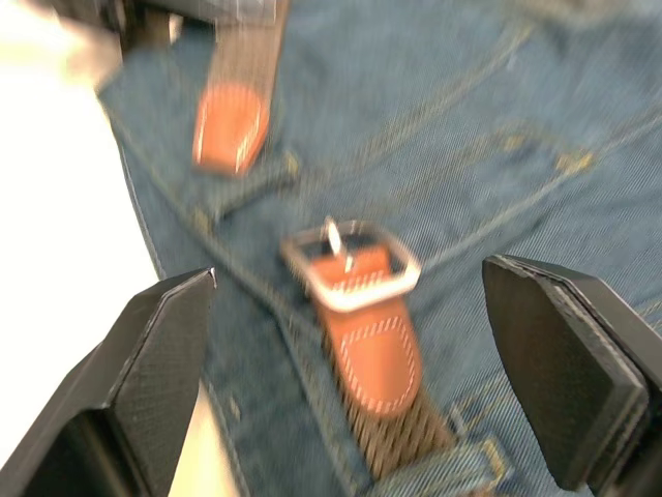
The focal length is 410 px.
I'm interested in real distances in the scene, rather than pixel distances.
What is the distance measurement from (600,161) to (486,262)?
145 millimetres

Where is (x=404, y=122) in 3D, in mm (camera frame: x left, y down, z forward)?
(-40, -66, 217)

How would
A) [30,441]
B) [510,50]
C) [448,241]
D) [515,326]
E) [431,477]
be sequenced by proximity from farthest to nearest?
[510,50] → [448,241] → [431,477] → [515,326] → [30,441]

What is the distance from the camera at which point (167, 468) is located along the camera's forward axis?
70mm

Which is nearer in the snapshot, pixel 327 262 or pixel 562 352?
pixel 562 352

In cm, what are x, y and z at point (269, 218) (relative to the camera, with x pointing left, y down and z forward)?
(2.9, -1.2, 19.1)

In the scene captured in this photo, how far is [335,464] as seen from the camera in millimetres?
147

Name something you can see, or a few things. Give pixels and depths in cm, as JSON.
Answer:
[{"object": "buckle", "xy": [352, 264], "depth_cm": 15.4}]

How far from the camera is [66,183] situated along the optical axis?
225 mm

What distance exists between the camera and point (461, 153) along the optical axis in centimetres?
20.6

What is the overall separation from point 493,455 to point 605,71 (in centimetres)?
21.4

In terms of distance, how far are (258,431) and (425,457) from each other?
63mm

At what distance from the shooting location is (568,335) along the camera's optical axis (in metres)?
0.07

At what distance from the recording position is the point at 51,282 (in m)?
0.20

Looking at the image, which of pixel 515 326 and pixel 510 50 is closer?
pixel 515 326

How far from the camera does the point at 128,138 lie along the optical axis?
23.2 centimetres

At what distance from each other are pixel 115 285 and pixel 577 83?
26.8 cm

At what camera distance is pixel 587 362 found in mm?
62
